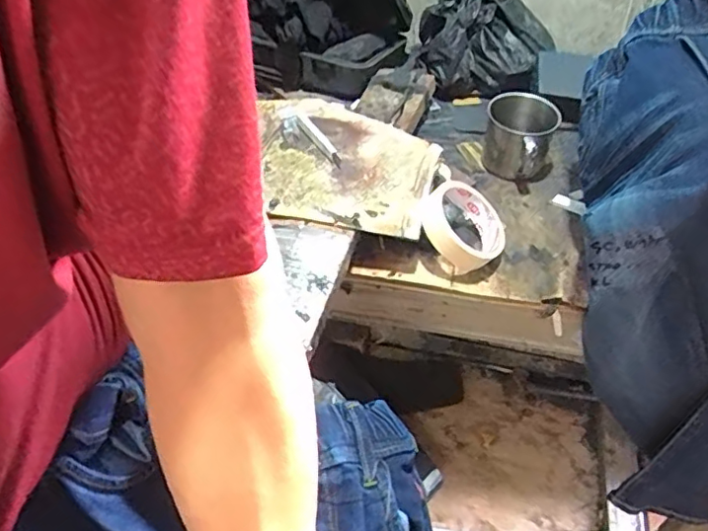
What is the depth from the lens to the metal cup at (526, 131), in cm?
69.1
